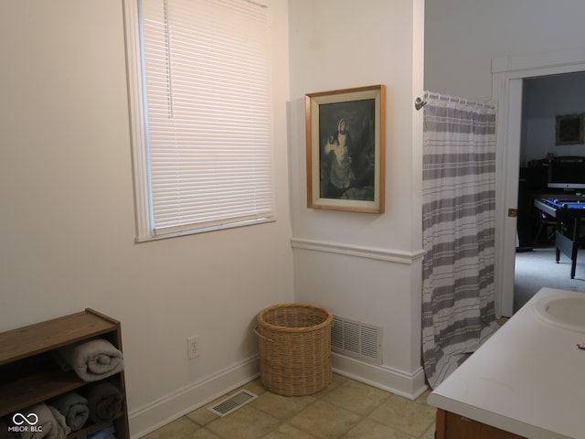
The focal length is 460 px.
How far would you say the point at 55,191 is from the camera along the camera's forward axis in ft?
6.14

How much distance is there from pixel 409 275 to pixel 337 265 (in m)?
0.47

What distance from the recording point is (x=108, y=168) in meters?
2.03

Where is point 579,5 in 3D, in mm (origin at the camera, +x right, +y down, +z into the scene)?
(1932, -1445, 3088)

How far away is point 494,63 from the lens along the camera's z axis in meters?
3.41

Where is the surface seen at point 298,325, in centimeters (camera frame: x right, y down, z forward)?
(4, 67, 290)

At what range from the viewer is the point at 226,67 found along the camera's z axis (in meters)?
2.47

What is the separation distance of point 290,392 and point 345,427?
41cm

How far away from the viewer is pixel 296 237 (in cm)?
298

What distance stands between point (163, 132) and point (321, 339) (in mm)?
1393

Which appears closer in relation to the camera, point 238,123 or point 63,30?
point 63,30

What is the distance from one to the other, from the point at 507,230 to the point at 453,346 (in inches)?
44.1

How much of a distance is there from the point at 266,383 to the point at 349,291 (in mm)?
725

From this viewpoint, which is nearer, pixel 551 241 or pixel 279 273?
pixel 279 273

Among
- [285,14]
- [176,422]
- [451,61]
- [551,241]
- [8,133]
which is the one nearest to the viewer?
[8,133]

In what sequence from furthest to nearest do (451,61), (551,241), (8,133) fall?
(551,241), (451,61), (8,133)

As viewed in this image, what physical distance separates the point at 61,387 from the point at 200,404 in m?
0.99

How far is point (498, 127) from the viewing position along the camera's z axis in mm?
3463

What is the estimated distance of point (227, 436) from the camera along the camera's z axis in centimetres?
222

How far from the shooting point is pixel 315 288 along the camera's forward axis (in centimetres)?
293

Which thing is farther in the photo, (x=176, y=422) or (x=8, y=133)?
(x=176, y=422)

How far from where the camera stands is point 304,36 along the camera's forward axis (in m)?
2.77

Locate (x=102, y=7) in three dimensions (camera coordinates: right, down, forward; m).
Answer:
(-0.82, -0.91, 1.97)
